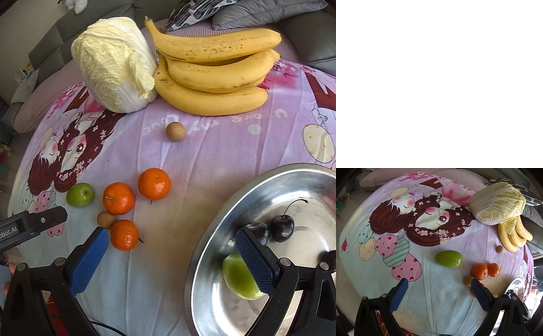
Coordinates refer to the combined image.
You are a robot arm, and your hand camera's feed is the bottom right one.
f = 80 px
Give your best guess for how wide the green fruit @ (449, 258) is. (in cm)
3.4 centimeters.
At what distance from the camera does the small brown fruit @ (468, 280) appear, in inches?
6.1 inches.
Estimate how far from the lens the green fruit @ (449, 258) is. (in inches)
5.8 inches.
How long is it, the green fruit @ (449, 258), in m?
0.053 meters.
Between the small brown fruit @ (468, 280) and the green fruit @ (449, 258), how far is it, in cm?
6.5 centimeters.
